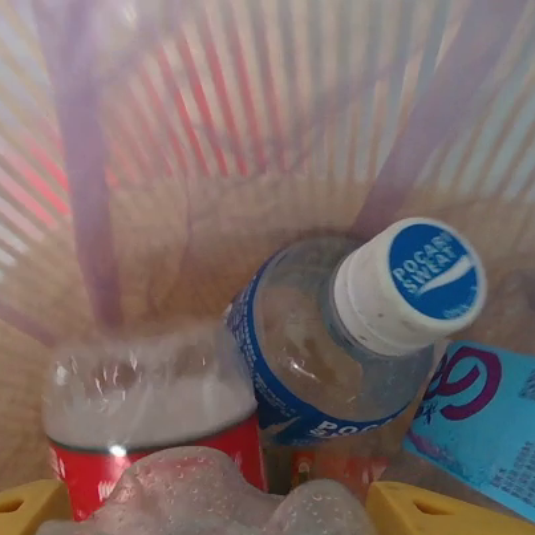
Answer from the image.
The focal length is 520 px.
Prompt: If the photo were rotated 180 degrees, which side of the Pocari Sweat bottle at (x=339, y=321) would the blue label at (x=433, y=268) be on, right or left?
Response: Left.

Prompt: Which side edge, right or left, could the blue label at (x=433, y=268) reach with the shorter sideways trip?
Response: Right.

